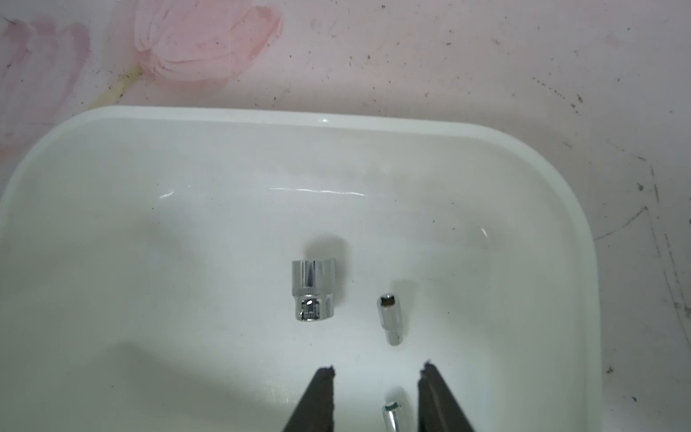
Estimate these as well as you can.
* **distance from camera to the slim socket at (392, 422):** 6.1 inches
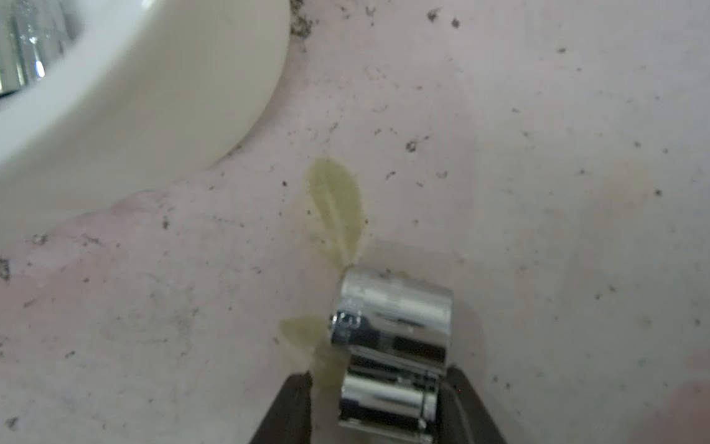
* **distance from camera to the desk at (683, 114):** 3.8 inches
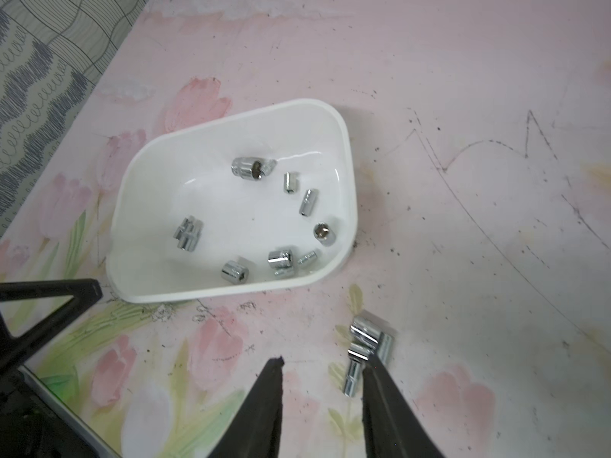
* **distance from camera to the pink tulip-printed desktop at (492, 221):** 8.8 inches
